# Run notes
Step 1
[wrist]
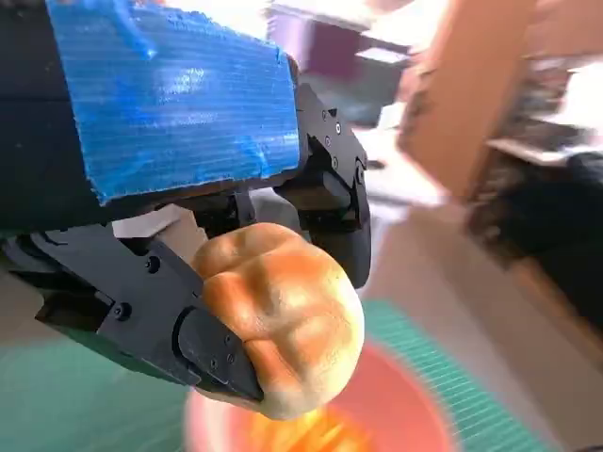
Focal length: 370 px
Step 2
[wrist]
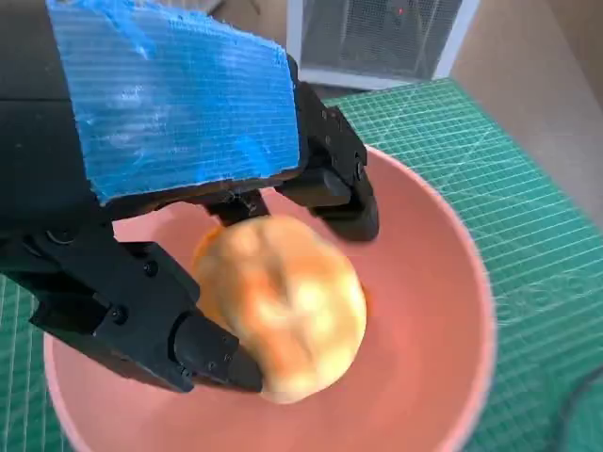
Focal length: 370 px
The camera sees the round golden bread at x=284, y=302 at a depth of 5.3 inches.
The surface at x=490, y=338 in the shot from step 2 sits 6.4 inches from the camera.
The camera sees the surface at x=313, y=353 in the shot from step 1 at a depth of 4.1 inches.
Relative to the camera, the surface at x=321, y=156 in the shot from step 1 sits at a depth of 3.9 inches.
